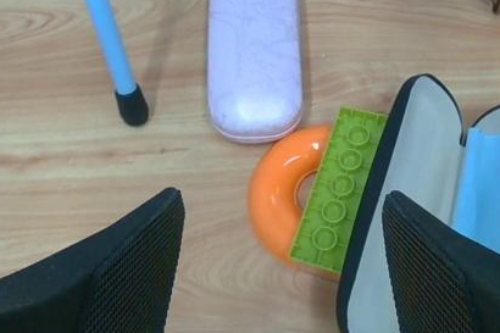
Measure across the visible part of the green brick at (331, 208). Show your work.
Actual size ≈ 9.7 cm
Endpoints: (314, 267), (361, 110)
Size in the image = √((361 − 314)² + (267 − 110)²) = 164 px
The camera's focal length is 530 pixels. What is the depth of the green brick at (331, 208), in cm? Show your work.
Distance = focal length × actual size / size in the image = 530 × 9.7 / 164 = 31.3 cm
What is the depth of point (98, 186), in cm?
35.1
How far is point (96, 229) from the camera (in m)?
0.338
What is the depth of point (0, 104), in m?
0.390
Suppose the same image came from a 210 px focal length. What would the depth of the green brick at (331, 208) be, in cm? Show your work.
Distance = focal length × actual size / size in the image = 210 × 9.7 / 164 = 12.4 cm
